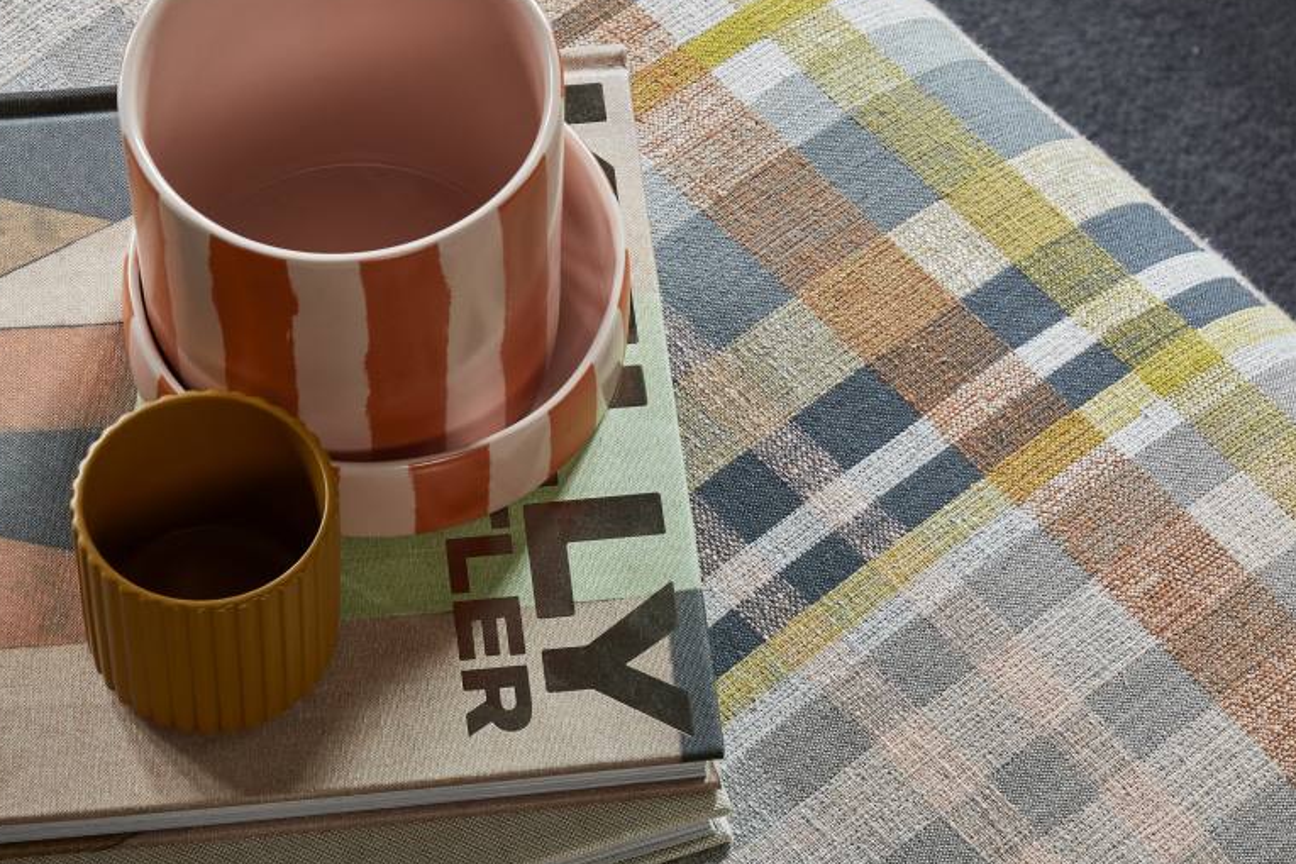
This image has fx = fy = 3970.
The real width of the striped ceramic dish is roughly 117 mm.
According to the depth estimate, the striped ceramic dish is 939 mm from the camera.
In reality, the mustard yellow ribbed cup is 59 mm wide.
